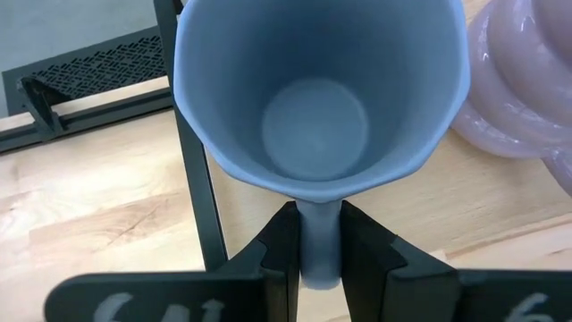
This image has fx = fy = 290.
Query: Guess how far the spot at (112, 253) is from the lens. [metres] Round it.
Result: 0.32 m
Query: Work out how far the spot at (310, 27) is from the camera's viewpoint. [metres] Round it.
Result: 0.12 m
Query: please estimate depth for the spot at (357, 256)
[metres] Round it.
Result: 0.08 m
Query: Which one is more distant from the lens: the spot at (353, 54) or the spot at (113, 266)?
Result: the spot at (113, 266)
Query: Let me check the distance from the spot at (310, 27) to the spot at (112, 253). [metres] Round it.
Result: 0.32 m
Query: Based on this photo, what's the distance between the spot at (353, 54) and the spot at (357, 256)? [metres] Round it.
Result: 0.08 m
